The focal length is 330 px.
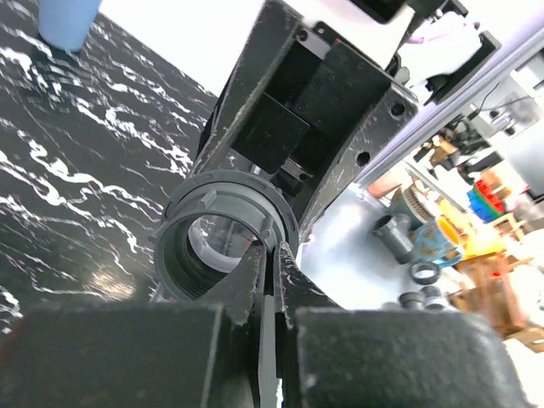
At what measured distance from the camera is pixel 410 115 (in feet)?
0.60

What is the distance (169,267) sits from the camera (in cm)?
15.6

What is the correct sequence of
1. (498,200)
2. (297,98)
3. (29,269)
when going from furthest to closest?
(498,200)
(29,269)
(297,98)

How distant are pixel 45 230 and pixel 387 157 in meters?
0.74

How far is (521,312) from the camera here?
2.11 meters

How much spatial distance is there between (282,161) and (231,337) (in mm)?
194

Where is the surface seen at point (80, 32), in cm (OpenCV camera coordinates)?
(-30.7, -27.8, 52.2)

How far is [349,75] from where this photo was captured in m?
0.19

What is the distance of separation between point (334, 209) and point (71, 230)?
53.2 centimetres

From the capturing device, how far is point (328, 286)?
0.58 m

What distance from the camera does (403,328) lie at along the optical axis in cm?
3.3

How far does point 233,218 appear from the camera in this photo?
0.14 meters

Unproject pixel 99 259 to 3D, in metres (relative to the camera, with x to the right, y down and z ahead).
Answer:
(-0.196, 0.059, 0.370)

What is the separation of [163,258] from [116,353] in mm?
126

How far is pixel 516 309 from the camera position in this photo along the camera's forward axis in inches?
84.26

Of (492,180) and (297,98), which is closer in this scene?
(297,98)

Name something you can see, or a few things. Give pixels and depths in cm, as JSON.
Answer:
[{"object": "dark collar", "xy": [225, 180], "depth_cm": 15.6}]

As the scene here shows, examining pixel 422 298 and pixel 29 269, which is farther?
pixel 422 298
